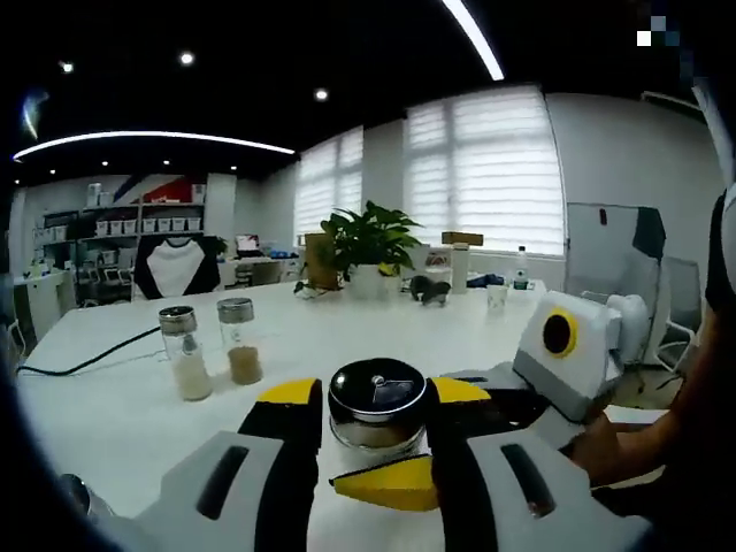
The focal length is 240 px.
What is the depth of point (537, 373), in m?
0.12
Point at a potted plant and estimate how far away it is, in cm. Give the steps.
Pixel: (372, 240)
Edges: (336, 270), (405, 213)
Apparent span = sqrt((405 - 336)^2 + (270 - 213)^2) = 89 px
True span ≈ 33.4 cm
Depth = focal length * true span / apparent span = 240 * 33.4 / 89 = 90.1 cm
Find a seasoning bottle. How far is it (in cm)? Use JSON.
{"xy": [177, 321], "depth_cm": 21.6}
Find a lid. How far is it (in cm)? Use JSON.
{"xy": [374, 385], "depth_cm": 10.0}
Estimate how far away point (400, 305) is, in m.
0.82
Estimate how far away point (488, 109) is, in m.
1.89
